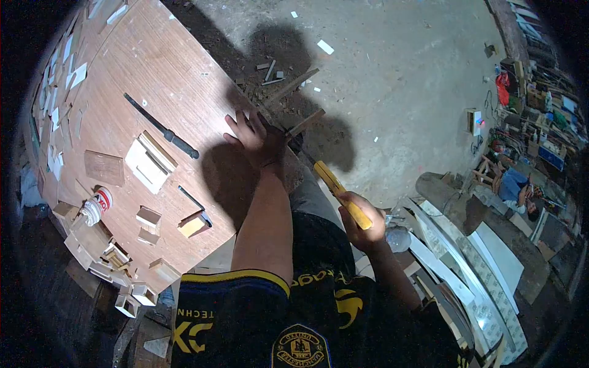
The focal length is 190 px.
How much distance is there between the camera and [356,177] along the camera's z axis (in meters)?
1.503

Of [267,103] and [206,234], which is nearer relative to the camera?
[206,234]

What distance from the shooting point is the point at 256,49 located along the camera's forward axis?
0.891 m

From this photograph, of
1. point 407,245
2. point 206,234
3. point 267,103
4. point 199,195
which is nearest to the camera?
point 199,195

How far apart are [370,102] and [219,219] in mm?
1217

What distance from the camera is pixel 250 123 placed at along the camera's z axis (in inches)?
15.11

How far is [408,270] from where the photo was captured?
1.800m

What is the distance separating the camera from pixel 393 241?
5.424ft

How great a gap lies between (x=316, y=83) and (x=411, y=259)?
194.1cm

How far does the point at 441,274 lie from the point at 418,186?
1068 mm

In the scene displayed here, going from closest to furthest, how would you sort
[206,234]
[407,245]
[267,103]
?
[206,234] → [267,103] → [407,245]

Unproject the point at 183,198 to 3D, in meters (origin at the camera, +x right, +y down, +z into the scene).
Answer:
(-0.353, 0.023, 0.468)

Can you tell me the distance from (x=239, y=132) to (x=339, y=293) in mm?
379

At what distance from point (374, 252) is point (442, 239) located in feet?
6.508

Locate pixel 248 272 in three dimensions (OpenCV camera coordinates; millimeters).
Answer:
(-65, 96, 198)

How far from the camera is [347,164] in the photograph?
4.641ft

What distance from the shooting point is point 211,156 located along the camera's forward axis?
0.436 meters

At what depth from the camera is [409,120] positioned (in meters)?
1.335

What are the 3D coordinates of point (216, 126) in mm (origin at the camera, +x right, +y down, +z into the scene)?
(-212, -153, 399)

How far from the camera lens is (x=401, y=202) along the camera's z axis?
175.2 cm

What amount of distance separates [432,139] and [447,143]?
0.329 metres

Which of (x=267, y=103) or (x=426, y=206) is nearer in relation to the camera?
(x=267, y=103)

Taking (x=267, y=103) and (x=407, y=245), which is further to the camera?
(x=407, y=245)
